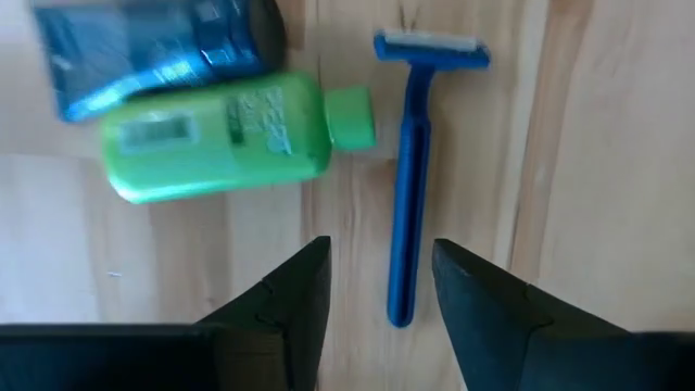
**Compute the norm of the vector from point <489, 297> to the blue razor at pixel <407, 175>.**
About 0.070 meters apart.

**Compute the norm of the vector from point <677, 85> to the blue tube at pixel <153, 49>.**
About 0.183 meters apart.

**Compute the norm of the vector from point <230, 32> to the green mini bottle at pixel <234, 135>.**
About 0.032 meters apart.

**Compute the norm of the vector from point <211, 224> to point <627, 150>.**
About 0.168 meters apart.

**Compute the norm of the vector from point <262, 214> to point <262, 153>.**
About 0.037 meters apart.

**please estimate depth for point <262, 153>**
0.119 meters from the camera.

